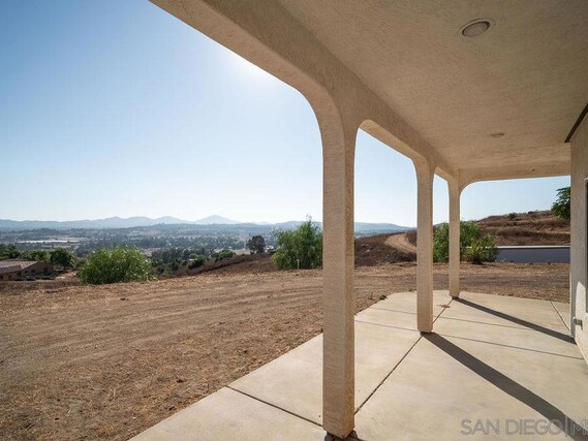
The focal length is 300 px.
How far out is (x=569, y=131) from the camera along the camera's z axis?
488cm

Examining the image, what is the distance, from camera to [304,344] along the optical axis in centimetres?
485

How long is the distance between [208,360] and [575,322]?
5.62 m

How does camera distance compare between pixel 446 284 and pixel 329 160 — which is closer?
pixel 329 160

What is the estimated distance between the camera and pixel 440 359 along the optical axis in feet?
14.3

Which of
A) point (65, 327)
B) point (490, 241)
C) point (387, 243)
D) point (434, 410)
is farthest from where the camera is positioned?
point (387, 243)

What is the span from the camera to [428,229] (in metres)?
5.34

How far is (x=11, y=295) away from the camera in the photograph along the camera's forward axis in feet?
25.1

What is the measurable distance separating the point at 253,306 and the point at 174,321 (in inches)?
77.4

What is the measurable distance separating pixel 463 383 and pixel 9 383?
5630mm

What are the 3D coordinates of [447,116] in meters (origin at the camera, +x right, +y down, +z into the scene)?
(2.03, -1.38, 4.10)

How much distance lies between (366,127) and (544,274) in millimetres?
12723

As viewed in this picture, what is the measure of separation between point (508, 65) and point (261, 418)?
4.04 m

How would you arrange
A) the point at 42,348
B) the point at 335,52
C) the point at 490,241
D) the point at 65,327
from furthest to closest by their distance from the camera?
the point at 490,241 → the point at 65,327 → the point at 42,348 → the point at 335,52

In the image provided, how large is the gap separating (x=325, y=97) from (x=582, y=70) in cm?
249

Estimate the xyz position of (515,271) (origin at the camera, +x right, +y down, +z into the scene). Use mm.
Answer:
(9121, 2105, 12903)

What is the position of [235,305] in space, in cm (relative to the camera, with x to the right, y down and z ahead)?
(-149, 212, 758)

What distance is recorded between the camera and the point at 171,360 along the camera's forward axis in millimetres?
4448

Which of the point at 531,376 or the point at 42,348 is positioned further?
the point at 42,348

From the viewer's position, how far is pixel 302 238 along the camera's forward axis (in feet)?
76.5

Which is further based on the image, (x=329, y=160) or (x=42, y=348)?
(x=42, y=348)

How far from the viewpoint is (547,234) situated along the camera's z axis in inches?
1267

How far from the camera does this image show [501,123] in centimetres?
437
